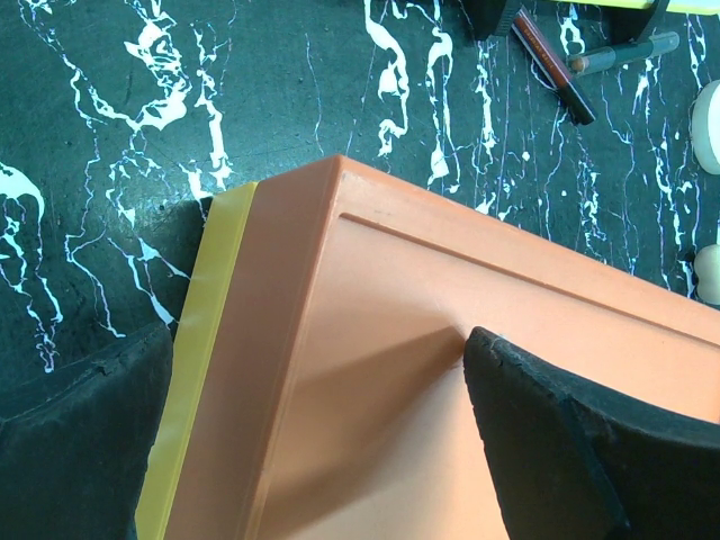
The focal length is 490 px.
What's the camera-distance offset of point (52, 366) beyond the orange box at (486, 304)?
6.4 cm
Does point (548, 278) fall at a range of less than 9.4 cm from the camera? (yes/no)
no
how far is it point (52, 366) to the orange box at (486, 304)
20.0 cm
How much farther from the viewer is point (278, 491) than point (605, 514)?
4.3 cm
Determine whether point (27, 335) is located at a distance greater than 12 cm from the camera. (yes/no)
yes
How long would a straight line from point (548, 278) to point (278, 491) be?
10.6 cm
